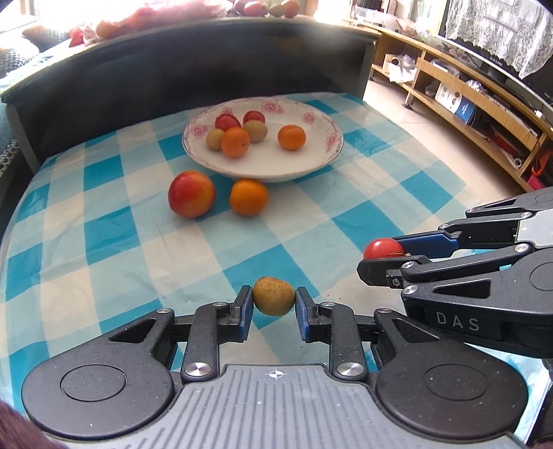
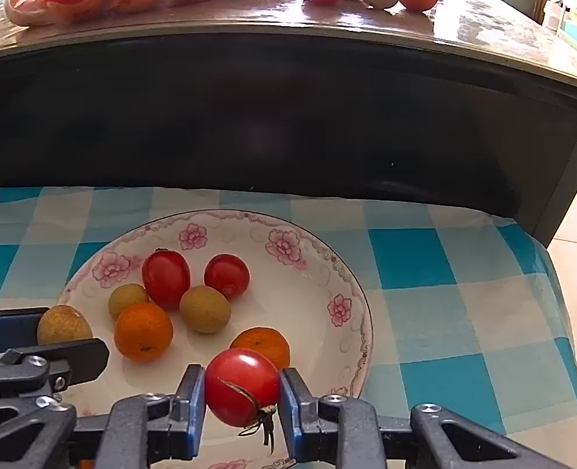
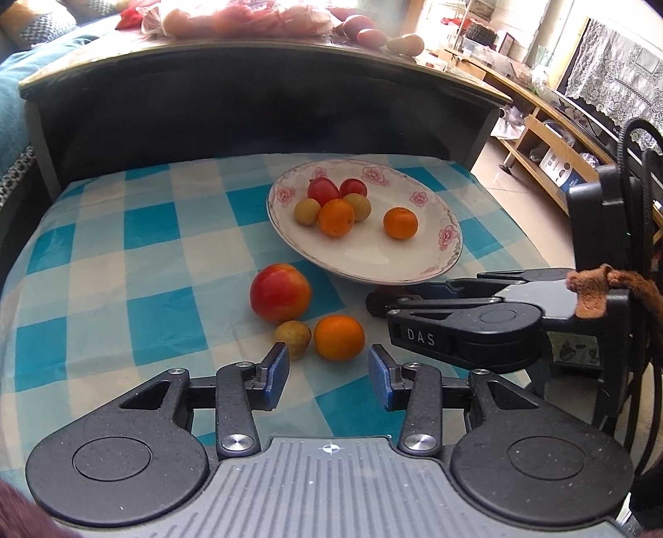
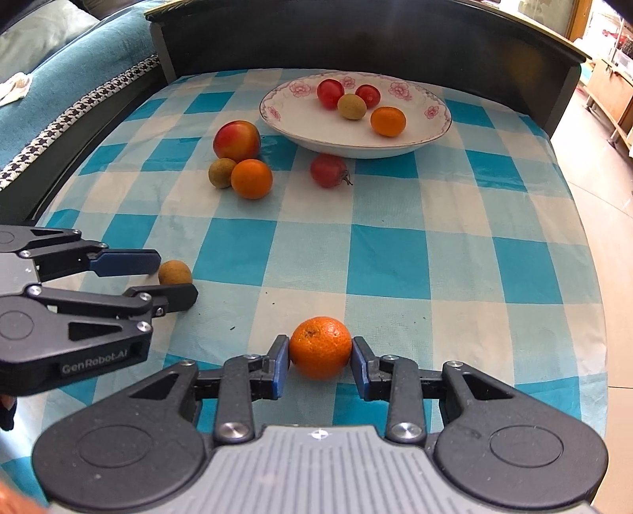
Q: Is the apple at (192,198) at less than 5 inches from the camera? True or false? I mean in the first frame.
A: False
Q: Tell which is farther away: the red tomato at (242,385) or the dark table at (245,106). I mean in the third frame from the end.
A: The dark table
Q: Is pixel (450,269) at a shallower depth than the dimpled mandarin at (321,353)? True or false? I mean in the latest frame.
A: False
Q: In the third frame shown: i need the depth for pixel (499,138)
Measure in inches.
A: 44.9 inches
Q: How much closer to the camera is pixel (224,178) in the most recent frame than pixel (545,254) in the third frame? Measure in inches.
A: 25.4 inches
